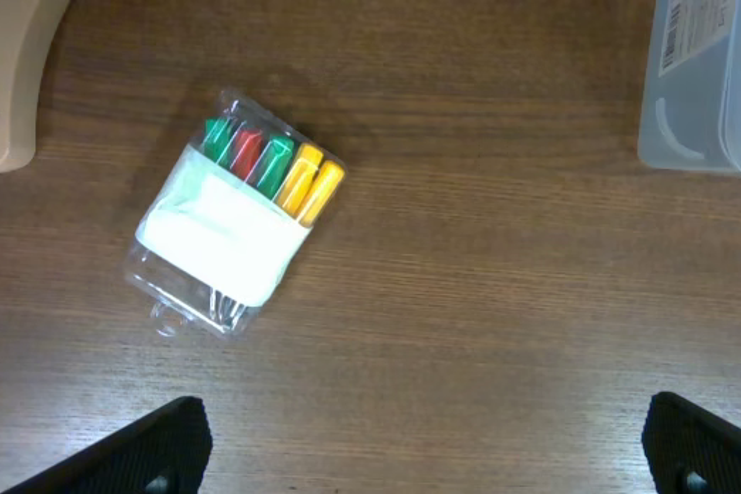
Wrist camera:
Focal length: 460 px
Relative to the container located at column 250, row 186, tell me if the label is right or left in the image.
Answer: Right
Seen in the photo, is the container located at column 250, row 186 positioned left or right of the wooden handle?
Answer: Right
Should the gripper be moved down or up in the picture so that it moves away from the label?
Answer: Down
